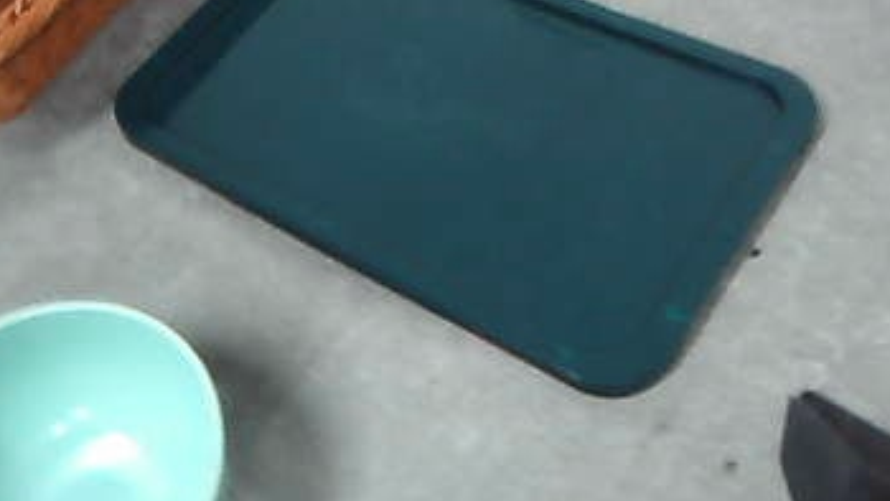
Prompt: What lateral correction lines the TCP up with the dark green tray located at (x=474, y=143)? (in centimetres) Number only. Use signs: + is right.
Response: +4.6

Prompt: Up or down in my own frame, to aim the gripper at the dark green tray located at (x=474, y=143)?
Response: down

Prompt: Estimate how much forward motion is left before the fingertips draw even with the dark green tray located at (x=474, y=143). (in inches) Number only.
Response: 13.2

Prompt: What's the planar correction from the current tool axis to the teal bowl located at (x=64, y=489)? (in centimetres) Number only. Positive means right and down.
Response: -10.4, +18.1

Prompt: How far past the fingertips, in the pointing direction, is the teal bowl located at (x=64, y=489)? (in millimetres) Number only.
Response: 227

